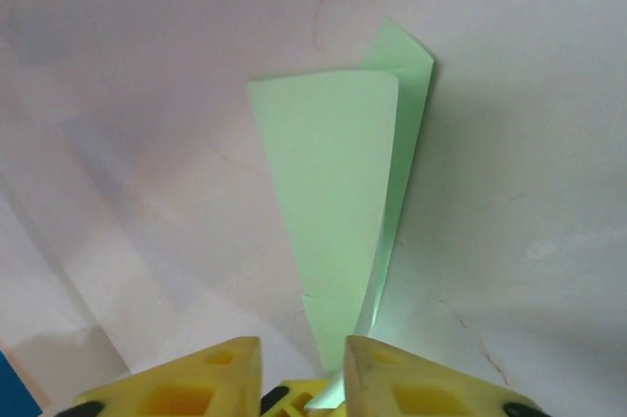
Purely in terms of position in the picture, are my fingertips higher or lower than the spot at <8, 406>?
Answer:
Higher.
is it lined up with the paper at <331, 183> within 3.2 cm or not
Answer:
Yes.
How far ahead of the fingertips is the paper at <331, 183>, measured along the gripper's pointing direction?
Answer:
7.8 cm.
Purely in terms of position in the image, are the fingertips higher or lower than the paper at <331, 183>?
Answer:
Lower.
